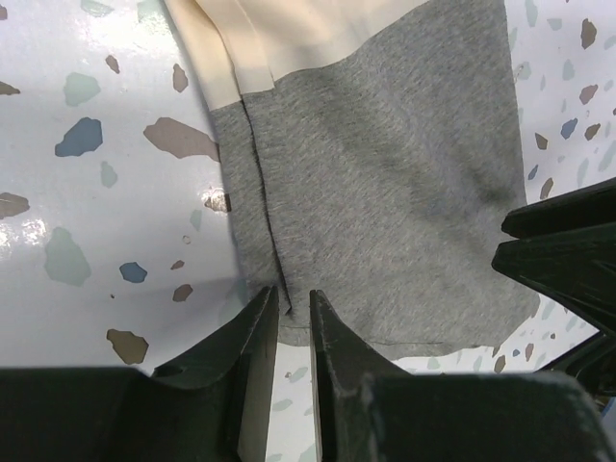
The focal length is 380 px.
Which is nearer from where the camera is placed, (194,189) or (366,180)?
(194,189)

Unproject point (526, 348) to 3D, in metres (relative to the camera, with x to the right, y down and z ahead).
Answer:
(0.184, 0.099, 0.321)

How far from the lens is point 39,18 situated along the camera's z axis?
10.4 cm

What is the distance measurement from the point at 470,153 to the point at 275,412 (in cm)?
17.3

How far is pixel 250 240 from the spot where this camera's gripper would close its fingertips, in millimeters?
29

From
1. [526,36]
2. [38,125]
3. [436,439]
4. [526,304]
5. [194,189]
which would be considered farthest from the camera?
[526,304]

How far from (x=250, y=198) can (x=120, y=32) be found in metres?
0.07

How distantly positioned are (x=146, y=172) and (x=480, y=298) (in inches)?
8.55

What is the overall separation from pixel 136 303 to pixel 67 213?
0.134 ft

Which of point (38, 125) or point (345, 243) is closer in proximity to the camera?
point (38, 125)

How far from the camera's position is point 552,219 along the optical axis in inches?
6.72

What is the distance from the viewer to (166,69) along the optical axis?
123 millimetres

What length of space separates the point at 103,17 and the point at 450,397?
13.4 centimetres

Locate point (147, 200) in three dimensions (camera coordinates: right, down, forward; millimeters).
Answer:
(-59, -12, 132)

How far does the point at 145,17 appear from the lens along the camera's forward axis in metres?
0.12

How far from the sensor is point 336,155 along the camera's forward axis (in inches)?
6.42

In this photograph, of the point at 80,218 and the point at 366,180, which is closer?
the point at 80,218

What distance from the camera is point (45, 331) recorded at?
128 mm

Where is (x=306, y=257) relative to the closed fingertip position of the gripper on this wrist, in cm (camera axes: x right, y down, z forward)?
(0.5, -1.4, 2.0)

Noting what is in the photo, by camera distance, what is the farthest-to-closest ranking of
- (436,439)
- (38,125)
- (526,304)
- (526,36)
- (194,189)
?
(526,304)
(526,36)
(194,189)
(38,125)
(436,439)

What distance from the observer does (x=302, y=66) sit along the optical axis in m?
0.13

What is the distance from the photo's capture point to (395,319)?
0.694 feet

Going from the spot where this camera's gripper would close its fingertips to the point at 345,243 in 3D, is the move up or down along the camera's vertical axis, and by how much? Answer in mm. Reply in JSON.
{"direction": "up", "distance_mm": 20}

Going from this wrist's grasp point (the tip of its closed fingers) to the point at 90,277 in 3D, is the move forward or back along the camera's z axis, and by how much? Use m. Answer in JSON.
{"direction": "back", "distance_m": 0.018}

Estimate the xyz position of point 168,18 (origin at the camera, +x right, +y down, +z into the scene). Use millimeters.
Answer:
(-47, -69, 119)

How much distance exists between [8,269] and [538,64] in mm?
272

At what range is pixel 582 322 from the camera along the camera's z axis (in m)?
0.37
